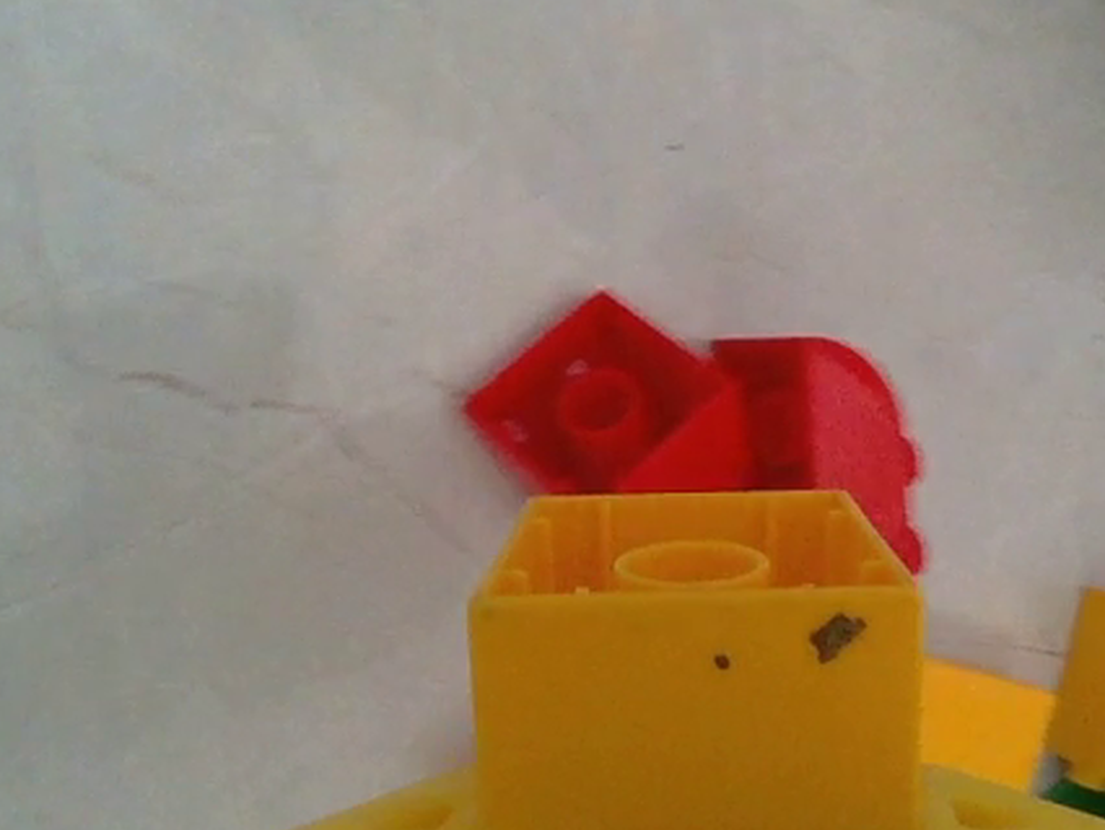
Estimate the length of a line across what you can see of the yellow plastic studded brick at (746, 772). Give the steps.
Physical size ≈ 3.1 cm
Opposite edges: (478, 772), (922, 772)
Apparent size = 922 - 478 = 444 px
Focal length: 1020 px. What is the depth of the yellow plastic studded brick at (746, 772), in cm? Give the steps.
Distance from the camera = focal length · physical size / apparent size = 1020 · 3.1 / 444 = 7.1 cm
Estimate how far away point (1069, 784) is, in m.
0.227
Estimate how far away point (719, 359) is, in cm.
18.4
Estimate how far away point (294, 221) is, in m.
0.154
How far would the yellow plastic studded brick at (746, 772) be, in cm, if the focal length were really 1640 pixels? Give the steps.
Distance from the camera = focal length · physical size / apparent size = 1640 · 3.1 / 444 = 11.5 cm
